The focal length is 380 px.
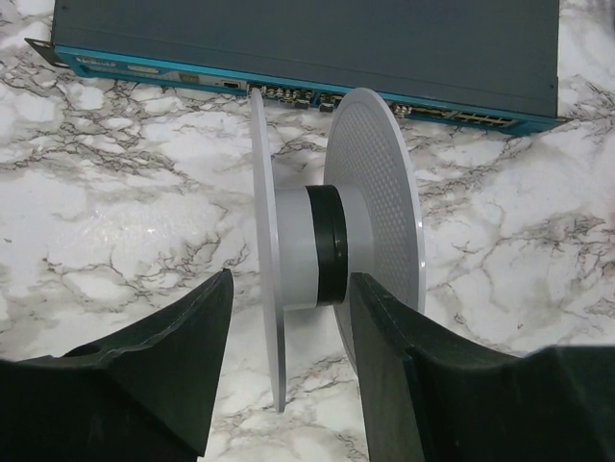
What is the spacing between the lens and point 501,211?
0.390 meters

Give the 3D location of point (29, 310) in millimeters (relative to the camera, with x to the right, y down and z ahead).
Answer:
(-237, 63, 314)

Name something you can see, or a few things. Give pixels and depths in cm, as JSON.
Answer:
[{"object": "standing reel", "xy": [327, 240], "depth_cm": 21.3}]

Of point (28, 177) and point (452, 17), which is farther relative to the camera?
point (452, 17)

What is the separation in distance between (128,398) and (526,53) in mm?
426

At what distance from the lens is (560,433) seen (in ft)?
0.113

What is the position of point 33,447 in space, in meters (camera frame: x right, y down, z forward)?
(-0.037, 0.028, 0.049)

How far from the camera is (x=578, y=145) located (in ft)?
1.345

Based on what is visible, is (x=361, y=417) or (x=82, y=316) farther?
(x=361, y=417)

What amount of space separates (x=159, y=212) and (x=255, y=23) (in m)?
0.182

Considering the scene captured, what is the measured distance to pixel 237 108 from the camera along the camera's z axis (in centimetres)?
35.1

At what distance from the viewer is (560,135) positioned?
1.334ft

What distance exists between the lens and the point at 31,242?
0.317 metres

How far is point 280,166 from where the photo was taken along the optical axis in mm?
355

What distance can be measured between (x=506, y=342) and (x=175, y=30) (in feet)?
1.394

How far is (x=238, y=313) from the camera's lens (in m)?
0.343

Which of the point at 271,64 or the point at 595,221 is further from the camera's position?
the point at 595,221
